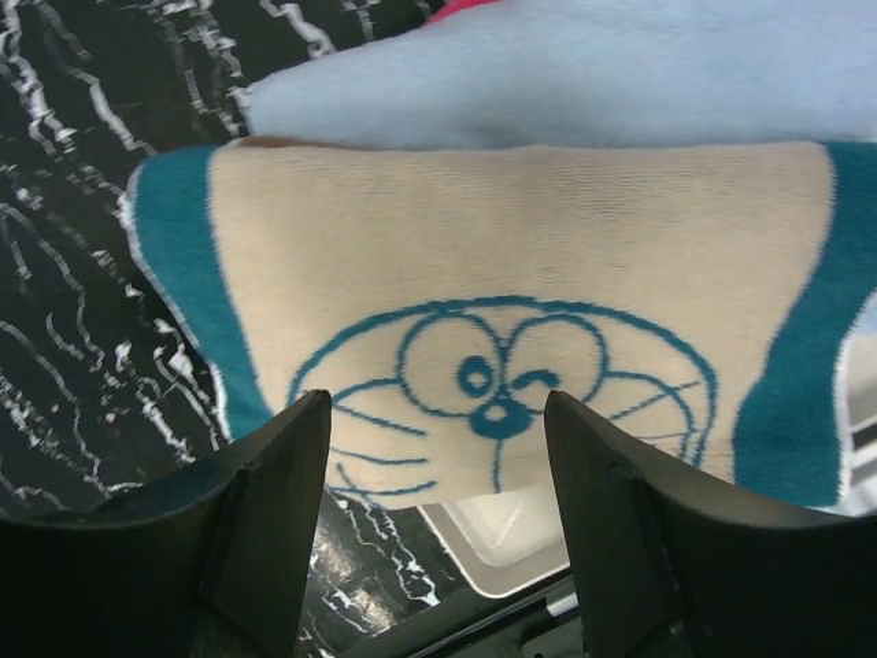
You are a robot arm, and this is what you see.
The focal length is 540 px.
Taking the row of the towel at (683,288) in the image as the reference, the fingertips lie below it.
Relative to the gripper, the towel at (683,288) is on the right.
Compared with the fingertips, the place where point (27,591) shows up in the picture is lower.
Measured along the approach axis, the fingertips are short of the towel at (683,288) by 79 millimetres.
